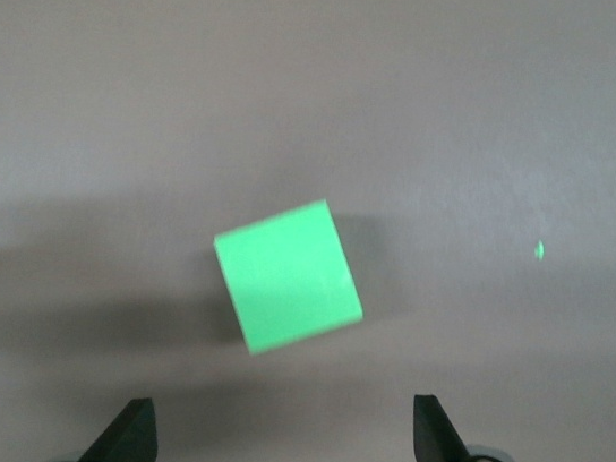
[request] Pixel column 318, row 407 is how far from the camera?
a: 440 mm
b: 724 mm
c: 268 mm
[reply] c
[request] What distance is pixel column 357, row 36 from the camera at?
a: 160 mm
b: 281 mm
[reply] b
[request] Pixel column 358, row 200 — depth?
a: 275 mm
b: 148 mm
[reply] a
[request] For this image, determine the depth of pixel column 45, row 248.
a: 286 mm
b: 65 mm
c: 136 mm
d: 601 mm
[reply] a
